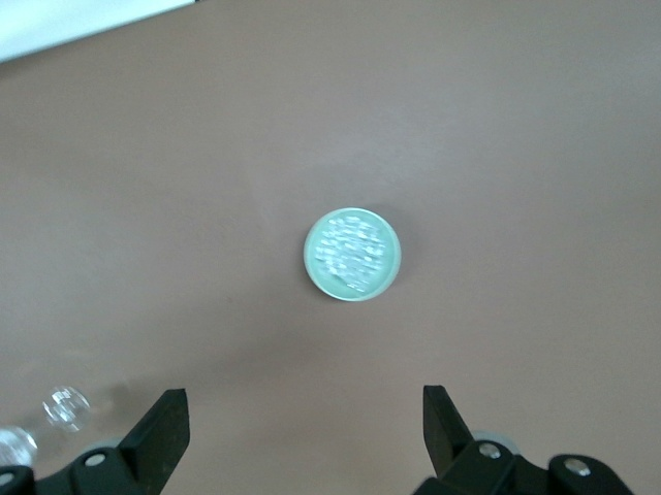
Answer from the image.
The depth at point (596,59) is 24 inches.
The depth at point (38,142) is 24 inches.
The depth at point (533,175) is 24 inches.
